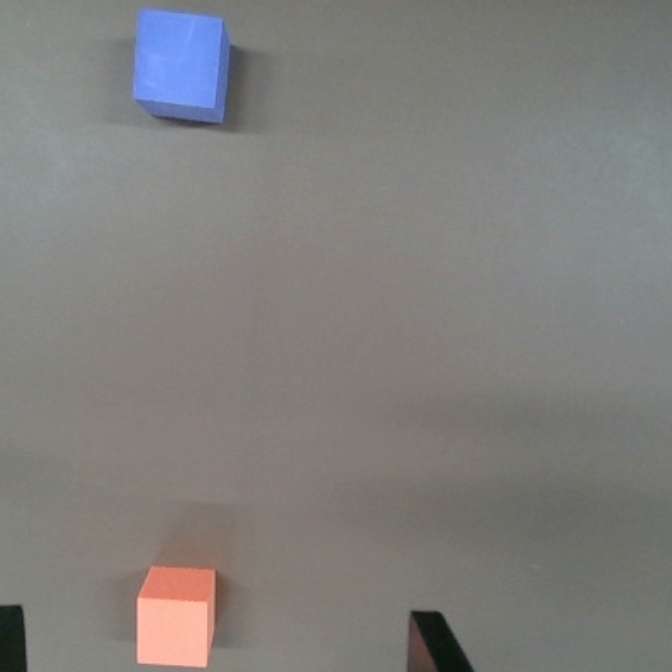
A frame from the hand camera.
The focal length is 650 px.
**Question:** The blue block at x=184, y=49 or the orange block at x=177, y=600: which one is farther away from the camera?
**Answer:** My answer is the orange block.

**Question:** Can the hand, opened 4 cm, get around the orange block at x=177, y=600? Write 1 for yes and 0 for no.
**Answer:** 0

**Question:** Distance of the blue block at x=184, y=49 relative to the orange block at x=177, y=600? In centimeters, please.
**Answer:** Best guess: 42.9 cm.

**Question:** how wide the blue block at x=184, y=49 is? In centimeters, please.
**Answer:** 6.6 cm wide.

